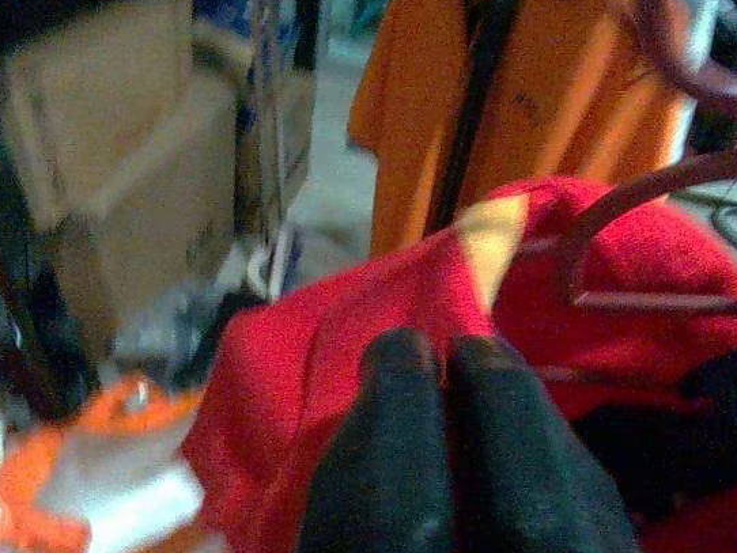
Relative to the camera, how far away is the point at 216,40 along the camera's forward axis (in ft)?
3.129

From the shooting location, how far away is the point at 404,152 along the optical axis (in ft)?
2.088

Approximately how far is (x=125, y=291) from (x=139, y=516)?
0.319 metres

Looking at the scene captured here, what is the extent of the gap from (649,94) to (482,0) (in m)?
0.174

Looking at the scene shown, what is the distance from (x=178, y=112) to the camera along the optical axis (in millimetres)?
888

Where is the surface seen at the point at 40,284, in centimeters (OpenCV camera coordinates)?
(-36.0, 0.9, 62.3)

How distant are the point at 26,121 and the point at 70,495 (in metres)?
0.377

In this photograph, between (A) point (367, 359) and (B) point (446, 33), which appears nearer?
(A) point (367, 359)

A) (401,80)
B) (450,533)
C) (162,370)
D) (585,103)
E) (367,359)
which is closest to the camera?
(450,533)

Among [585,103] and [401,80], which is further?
[401,80]

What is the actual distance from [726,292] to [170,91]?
2.803 feet

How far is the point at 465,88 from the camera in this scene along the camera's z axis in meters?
0.544

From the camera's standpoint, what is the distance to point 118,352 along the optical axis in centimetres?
77.7

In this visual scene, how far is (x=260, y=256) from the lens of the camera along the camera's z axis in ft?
3.539

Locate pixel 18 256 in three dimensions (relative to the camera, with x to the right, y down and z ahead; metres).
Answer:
(-0.359, -0.021, 0.585)

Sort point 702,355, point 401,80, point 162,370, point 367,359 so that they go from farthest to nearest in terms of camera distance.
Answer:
point 162,370 > point 401,80 > point 702,355 > point 367,359

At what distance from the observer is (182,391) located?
80.2 centimetres

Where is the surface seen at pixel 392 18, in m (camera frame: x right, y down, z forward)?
(0.025, -0.272, 0.588)

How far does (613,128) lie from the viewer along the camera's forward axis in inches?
18.37

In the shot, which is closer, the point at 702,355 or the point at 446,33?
the point at 702,355

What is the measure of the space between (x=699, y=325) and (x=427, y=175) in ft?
1.387

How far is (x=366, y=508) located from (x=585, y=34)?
1.638 ft

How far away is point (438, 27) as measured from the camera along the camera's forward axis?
550 millimetres
